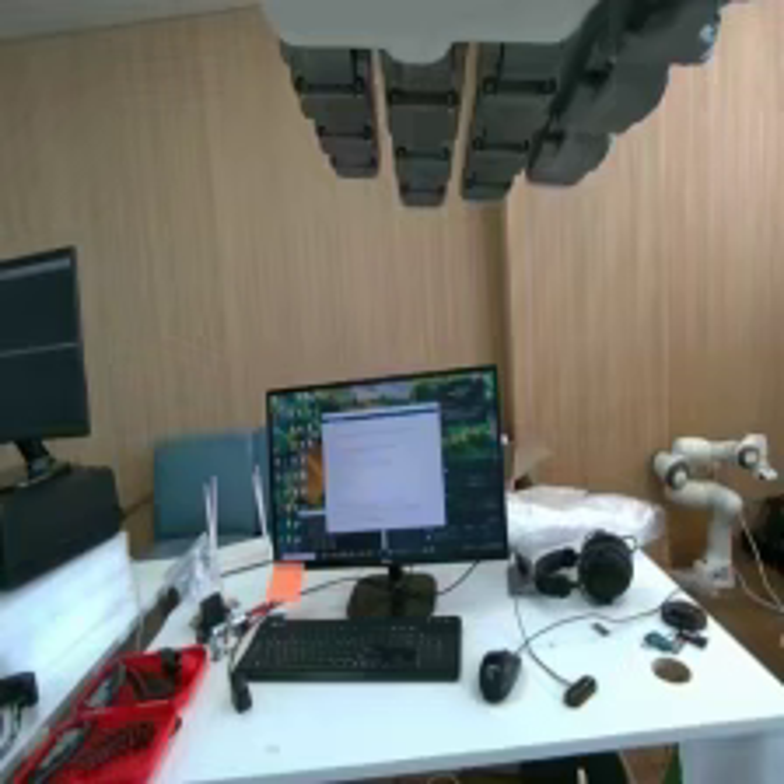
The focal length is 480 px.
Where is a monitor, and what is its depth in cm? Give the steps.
Position in the image: (397, 470)
Edge pixels: (274, 501), (501, 488)
Apparent size = √((501 − 274)² + (501 − 488)²) = 227 px
True size ≈ 53.0 cm
Depth = focal length × true size ÷ apparent size = 480 × 53.0 ÷ 227 = 112.1 cm
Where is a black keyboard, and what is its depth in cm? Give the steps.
Position in the image: (365, 649)
Edge pixels: (250, 649), (460, 649)
Apparent size = 460 − 250 = 210 px
True size ≈ 43.3 cm
Depth = focal length × true size ÷ apparent size = 480 × 43.3 ÷ 210 = 99.0 cm
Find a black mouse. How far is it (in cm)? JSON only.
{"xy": [498, 670], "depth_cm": 82.6}
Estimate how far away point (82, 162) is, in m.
2.823
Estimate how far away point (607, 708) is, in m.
0.774
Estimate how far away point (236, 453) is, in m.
2.636
